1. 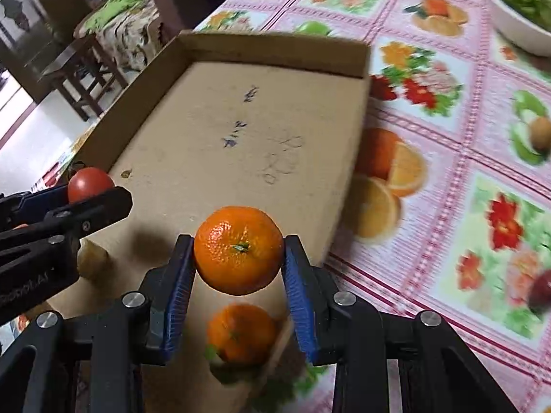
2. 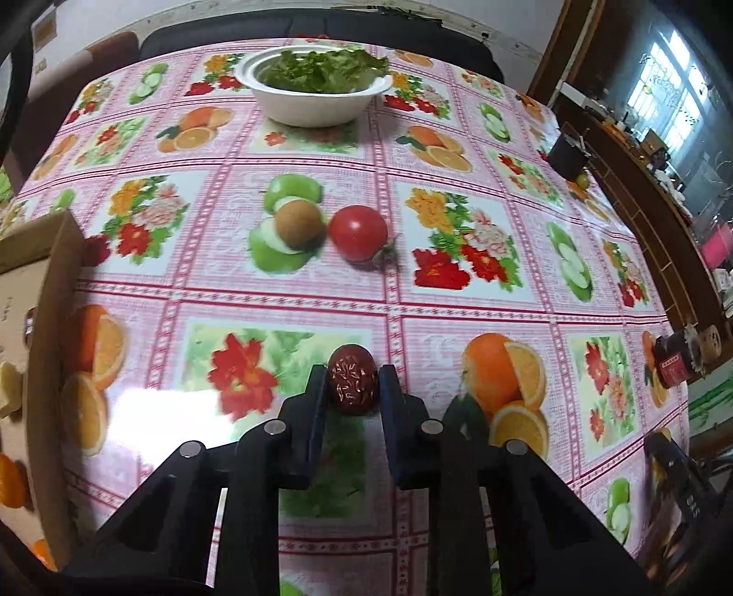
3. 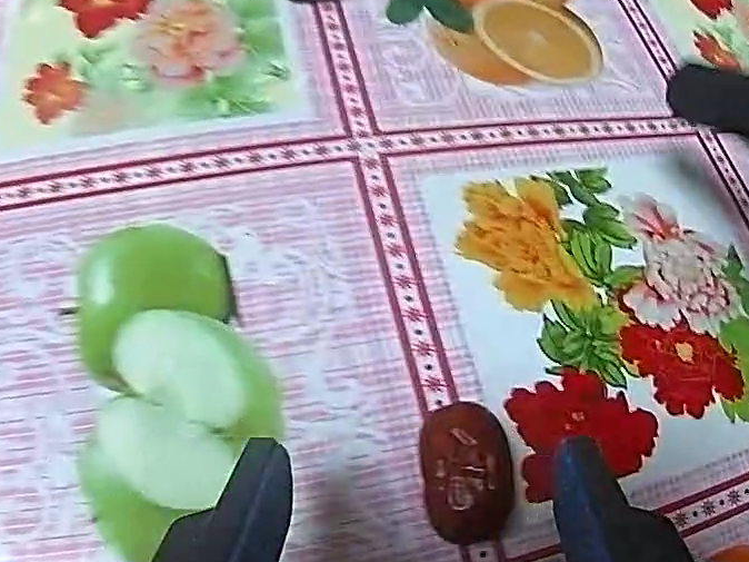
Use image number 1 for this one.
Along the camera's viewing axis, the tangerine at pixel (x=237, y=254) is 10.4 cm out.
